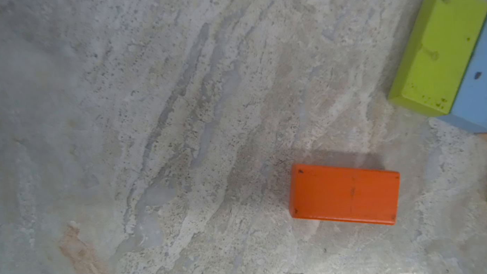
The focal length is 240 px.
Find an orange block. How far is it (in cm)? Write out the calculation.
Position in the image: (338, 194)
Endpoints: (290, 190), (397, 198)
Span in the image = sqrt((397 - 290)^2 + (198 - 190)^2) = 107 px
Real span ≈ 6.1 cm
Distance from the camera = focal length * real span / span in the image = 240 * 6.1 / 107 = 13.7 cm
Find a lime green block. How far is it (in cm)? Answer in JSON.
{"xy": [453, 11], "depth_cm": 12.6}
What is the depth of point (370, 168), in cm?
14.6
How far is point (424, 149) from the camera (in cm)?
14.5
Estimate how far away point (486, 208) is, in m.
0.148
